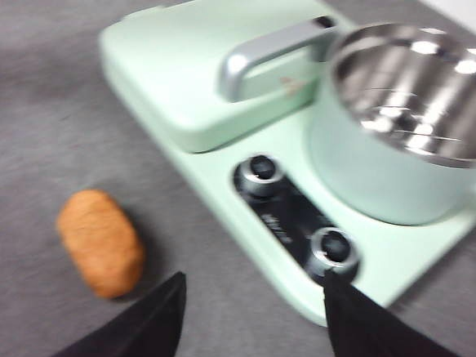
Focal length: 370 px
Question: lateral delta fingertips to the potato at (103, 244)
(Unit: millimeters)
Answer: 114 mm to the left

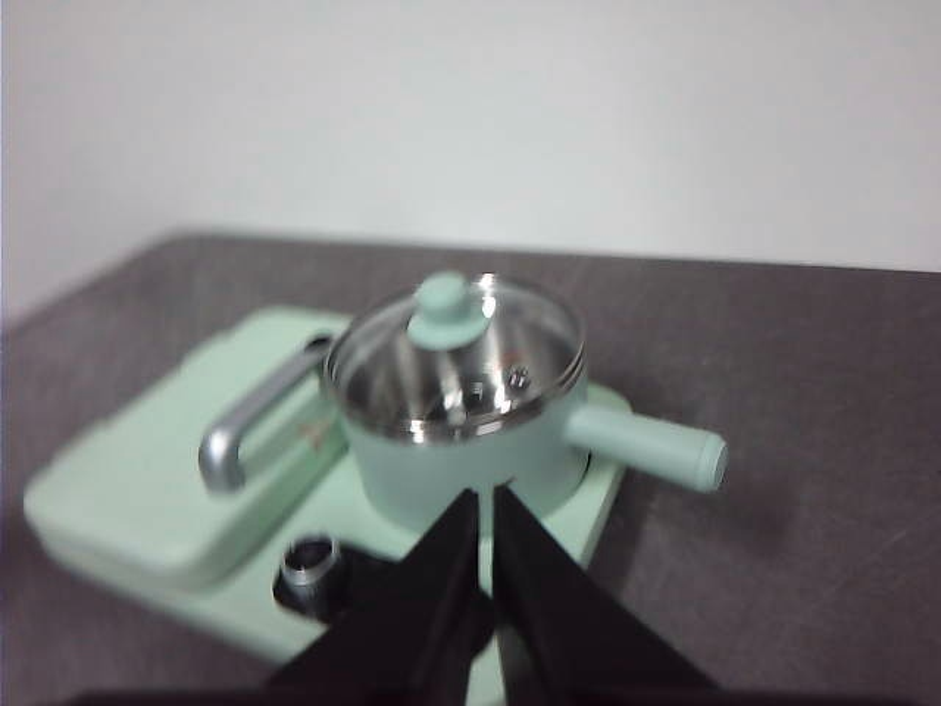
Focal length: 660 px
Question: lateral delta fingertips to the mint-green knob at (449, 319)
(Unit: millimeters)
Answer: 19 mm to the left

